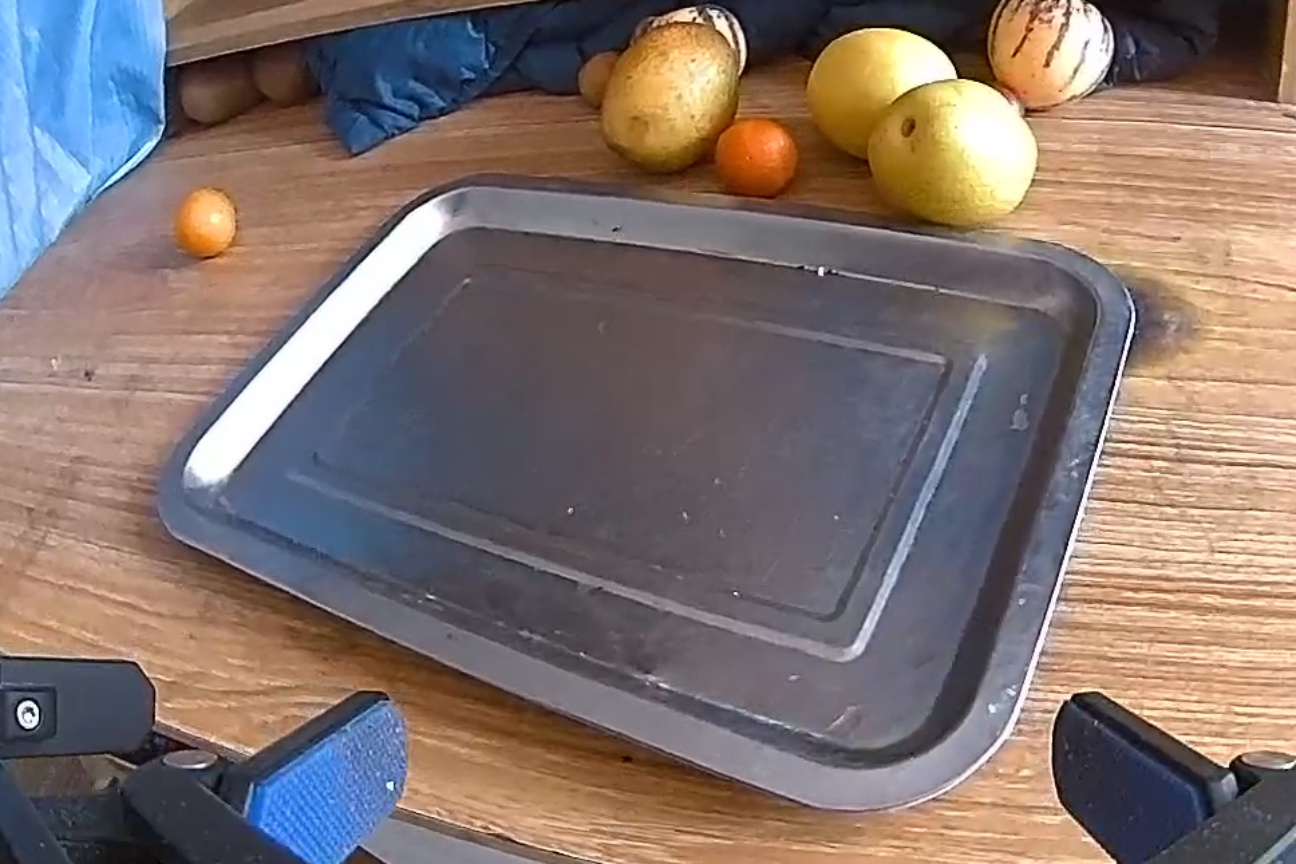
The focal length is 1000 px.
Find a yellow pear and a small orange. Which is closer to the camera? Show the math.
Yellow pear: pixel (952, 156), depth ≈ 31.0 cm
Small orange: pixel (758, 156), depth ≈ 37.3 cm
Comparison: 31.0 < 37.3
Closer to the camera: yellow pear
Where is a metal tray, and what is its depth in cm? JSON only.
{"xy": [729, 482], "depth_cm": 29.3}
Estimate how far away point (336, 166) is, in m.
0.49
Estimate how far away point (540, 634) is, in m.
0.27
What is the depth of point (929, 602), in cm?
25.3
